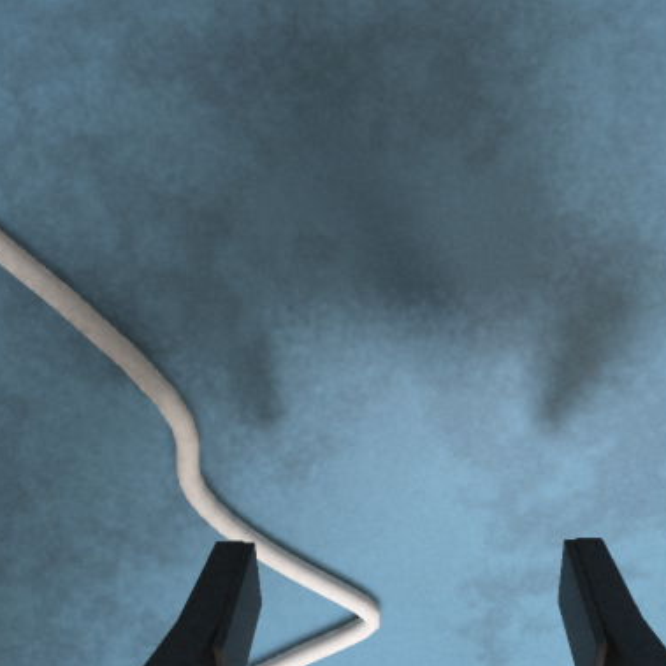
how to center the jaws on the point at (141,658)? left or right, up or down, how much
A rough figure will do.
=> The move is 10cm to the left and 9cm down.
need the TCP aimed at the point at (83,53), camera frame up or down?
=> Move the hand up.
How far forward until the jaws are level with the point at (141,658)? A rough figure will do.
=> Approximately 5cm.
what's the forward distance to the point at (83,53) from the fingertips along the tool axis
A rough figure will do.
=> About 5cm, forward only.
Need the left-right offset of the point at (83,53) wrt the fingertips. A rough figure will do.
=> Around 8cm to the left.
